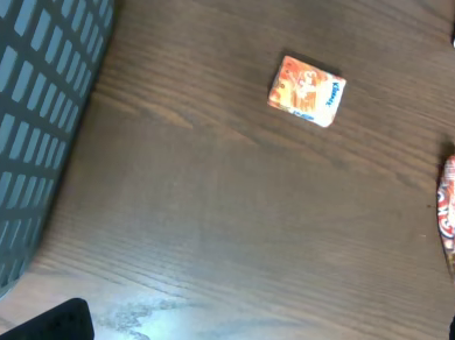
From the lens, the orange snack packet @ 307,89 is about 0.416 metres away.
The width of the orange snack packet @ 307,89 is 0.075 metres.
